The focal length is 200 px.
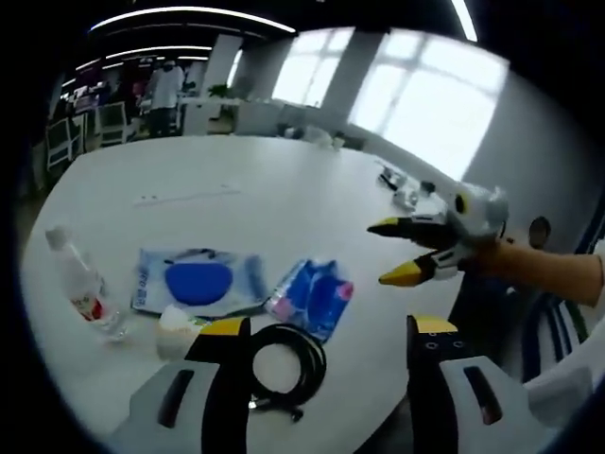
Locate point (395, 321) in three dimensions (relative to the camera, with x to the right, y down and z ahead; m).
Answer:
(0.135, 0.163, 0.331)

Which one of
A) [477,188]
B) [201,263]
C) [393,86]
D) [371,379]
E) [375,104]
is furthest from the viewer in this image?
[375,104]

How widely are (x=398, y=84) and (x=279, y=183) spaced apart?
2.484m

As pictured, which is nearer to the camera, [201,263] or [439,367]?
[439,367]

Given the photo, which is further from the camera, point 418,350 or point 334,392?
point 334,392

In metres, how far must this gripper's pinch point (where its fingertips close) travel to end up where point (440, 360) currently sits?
0.083

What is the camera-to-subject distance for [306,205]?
21.72 inches

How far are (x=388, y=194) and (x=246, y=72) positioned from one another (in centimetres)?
598.1

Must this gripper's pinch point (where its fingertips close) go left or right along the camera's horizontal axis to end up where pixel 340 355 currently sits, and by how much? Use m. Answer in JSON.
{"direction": "right", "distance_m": 0.028}

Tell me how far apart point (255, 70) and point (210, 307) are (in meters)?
6.042

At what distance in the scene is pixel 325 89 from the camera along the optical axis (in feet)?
8.929

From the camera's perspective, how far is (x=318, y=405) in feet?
0.590

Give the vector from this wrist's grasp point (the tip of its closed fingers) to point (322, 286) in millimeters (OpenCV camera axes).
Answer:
(2, 35, 195)

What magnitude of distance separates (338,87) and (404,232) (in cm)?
320.3

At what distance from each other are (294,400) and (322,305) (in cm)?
15.8

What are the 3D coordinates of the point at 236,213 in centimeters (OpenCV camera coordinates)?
(-19.4, -4.6, 42.2)

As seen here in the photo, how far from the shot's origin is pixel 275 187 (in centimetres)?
57.7

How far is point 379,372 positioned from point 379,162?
161.5cm

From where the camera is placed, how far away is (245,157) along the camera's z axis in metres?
0.700

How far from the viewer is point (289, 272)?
34.4 cm

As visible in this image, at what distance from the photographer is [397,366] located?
254 millimetres

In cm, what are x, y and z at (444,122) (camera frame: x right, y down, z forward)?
(138.7, -126.3, 171.6)

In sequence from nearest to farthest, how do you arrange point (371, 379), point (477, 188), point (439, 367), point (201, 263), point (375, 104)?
point (439, 367)
point (477, 188)
point (371, 379)
point (201, 263)
point (375, 104)

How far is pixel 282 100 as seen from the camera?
3.482 meters

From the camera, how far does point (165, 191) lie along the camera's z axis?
0.383 meters

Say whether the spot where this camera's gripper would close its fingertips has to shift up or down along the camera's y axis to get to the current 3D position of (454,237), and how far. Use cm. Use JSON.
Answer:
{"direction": "up", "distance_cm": 4.4}
